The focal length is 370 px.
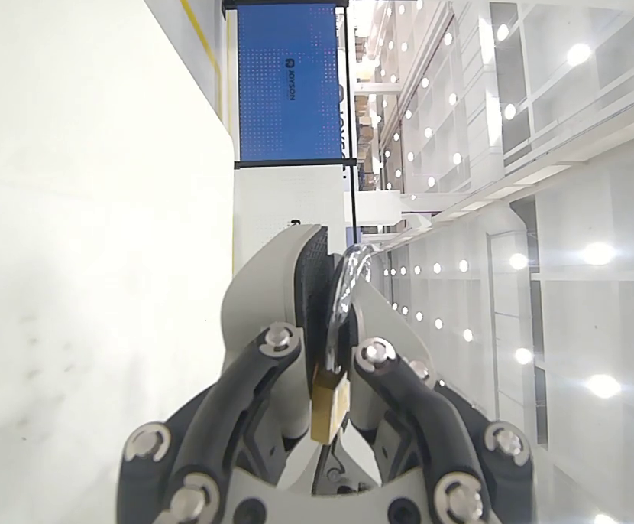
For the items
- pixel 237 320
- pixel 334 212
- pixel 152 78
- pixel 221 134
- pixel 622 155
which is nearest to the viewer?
pixel 237 320

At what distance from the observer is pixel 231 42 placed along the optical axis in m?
3.198

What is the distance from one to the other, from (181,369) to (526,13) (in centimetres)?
543.1

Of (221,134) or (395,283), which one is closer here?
(221,134)

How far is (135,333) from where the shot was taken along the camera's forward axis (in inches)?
12.25

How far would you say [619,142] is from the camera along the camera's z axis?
3.582 metres

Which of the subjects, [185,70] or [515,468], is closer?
[515,468]

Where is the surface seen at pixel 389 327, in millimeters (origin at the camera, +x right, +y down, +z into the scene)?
(21, 19, 104)

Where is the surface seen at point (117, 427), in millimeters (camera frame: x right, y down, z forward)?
(-154, 127, 280)

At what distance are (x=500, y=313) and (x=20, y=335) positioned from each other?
18.600ft

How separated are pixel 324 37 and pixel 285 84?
55.7 centimetres

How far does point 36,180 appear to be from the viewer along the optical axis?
7.94 inches

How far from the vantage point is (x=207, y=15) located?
2.689 m

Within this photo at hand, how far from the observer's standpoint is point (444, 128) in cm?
552.5

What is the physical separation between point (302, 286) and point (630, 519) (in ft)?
17.916

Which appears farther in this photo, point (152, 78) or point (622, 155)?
point (622, 155)

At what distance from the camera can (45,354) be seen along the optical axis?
0.207 m

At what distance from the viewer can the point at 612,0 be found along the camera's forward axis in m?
2.814

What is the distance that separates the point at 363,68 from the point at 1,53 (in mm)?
6369

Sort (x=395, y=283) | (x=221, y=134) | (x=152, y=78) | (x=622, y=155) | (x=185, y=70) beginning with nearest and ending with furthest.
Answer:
1. (x=152, y=78)
2. (x=185, y=70)
3. (x=221, y=134)
4. (x=622, y=155)
5. (x=395, y=283)

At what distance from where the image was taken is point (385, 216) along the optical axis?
222.60 inches

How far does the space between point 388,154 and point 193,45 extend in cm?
436.6

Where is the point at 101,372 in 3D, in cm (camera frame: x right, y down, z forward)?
(-15.3, 7.9, 26.1)
